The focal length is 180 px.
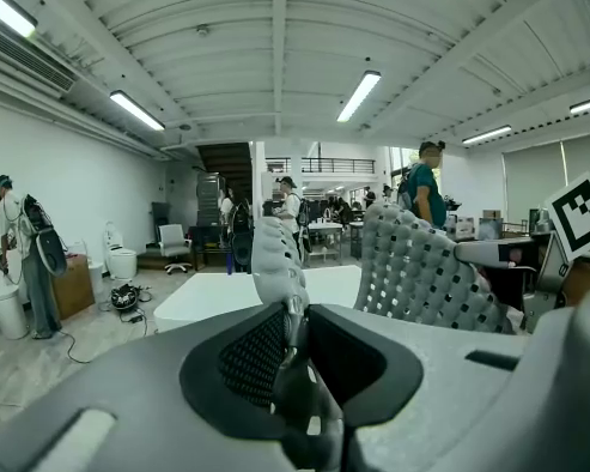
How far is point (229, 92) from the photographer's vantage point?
212.1cm

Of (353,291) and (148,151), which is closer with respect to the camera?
(353,291)

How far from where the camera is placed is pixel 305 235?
2.834 metres

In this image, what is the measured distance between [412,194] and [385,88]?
1904 mm

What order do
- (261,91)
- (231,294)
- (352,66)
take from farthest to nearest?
(261,91) → (352,66) → (231,294)

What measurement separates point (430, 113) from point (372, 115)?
1131 millimetres

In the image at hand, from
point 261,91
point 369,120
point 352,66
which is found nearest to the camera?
point 352,66

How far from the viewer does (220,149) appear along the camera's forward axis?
3.931 meters

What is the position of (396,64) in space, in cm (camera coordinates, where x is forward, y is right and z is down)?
(142.5, 122.9, -204.6)

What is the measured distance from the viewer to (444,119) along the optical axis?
2531mm

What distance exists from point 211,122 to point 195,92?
3.544 feet

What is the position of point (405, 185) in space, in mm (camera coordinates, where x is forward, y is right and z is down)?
(1428, 994, -445)

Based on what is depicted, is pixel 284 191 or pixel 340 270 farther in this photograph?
pixel 284 191

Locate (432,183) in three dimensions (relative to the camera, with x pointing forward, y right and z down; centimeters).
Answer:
(126.2, 117.0, -42.1)

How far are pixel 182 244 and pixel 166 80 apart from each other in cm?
288.6

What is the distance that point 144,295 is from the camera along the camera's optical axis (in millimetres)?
2101

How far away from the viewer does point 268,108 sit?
104.89 inches

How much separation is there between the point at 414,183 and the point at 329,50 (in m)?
1.723

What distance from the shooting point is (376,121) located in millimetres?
2885

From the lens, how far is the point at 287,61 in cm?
157.5

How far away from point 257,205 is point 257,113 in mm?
2048

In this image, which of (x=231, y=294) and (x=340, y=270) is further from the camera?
(x=340, y=270)

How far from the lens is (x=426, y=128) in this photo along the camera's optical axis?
310.4cm
